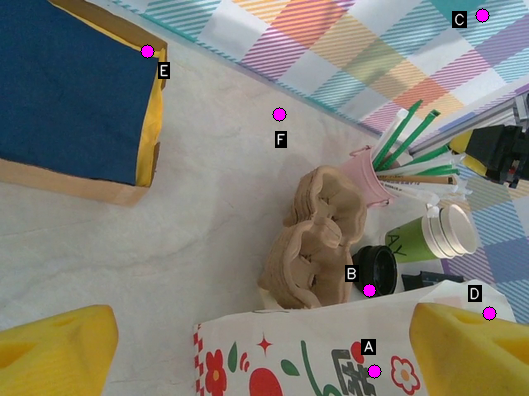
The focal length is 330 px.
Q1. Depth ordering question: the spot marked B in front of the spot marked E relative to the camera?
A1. no

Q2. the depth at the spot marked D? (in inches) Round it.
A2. 8 inches from the camera.

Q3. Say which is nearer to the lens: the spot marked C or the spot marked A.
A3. I'd say the spot marked A.

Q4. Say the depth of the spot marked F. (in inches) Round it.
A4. The camera is 23 inches from the spot marked F.

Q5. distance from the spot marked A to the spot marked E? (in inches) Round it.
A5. About 16 inches.

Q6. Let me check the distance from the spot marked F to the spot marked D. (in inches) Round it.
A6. 18 inches

